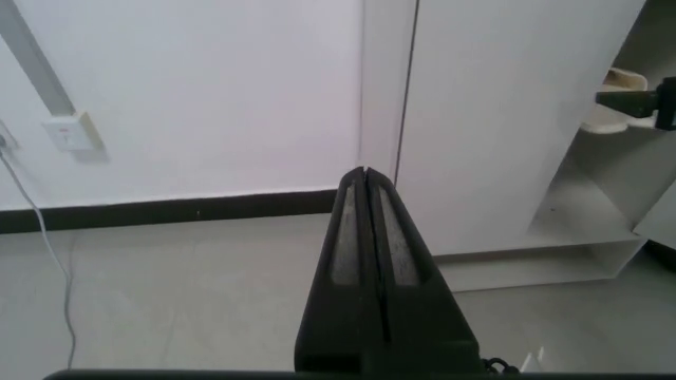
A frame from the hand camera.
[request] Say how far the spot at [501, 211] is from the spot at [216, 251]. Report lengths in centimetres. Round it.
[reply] 51 centimetres
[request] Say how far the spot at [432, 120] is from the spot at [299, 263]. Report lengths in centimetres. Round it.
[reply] 39 centimetres
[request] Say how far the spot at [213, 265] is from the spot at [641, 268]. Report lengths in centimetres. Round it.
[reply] 84 centimetres
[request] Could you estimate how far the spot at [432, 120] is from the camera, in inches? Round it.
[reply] 14 inches
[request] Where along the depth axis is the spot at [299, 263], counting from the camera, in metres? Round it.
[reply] 0.65 metres
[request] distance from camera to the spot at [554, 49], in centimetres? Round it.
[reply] 33 centimetres
